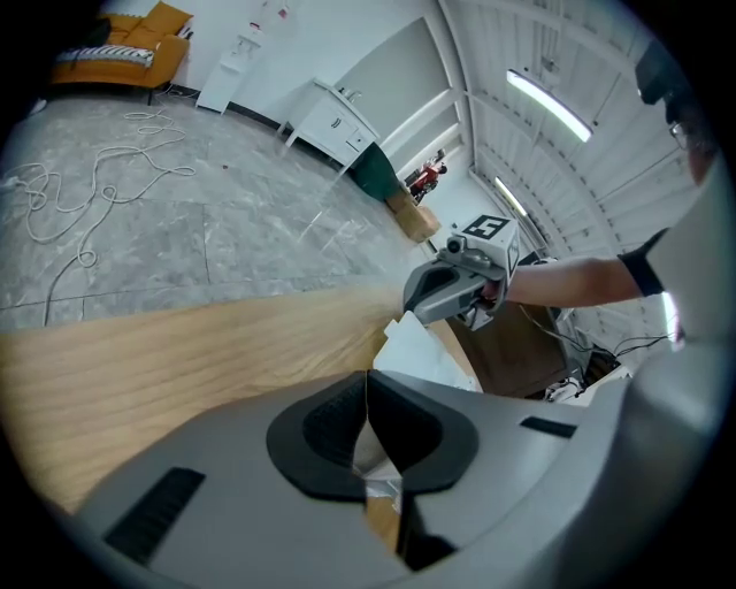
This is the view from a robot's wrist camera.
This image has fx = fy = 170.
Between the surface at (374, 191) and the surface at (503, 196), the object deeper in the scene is the surface at (503, 196).
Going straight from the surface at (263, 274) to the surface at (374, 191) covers 281.1cm.
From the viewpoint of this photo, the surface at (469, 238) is 21.3cm away.
